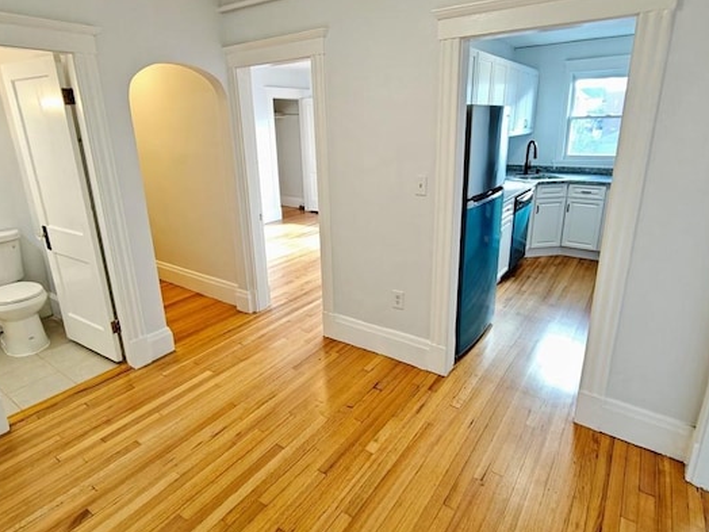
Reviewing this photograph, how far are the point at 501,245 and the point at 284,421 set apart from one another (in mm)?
2681

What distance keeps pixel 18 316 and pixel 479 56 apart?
159 inches

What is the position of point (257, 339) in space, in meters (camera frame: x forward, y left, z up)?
(3.34, 0.76, -0.57)

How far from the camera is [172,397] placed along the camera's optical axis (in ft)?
8.76

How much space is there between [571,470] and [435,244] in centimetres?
135

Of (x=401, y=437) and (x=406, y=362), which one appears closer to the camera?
(x=401, y=437)

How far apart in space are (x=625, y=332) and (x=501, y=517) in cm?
108

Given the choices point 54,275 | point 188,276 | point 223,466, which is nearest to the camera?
point 223,466

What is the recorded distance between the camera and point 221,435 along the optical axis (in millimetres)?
2349

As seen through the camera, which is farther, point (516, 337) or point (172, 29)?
point (516, 337)

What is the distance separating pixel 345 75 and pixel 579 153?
12.8ft

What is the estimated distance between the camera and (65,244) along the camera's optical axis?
292 cm

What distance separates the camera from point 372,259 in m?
2.91

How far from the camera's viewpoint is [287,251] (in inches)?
222

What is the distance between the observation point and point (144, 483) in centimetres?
205

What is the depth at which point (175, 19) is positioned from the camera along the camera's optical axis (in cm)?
275

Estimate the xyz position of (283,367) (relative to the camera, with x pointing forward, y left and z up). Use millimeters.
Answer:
(2963, 495, -703)

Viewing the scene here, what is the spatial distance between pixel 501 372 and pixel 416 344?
590mm

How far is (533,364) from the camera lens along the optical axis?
2.92 m

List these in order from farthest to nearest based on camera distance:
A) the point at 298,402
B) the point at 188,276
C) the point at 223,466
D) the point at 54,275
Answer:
1. the point at 188,276
2. the point at 54,275
3. the point at 298,402
4. the point at 223,466

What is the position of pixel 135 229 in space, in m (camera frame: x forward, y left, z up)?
(2.82, 1.48, 0.25)

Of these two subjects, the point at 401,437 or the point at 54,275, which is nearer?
the point at 401,437

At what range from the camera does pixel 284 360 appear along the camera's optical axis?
3042 millimetres
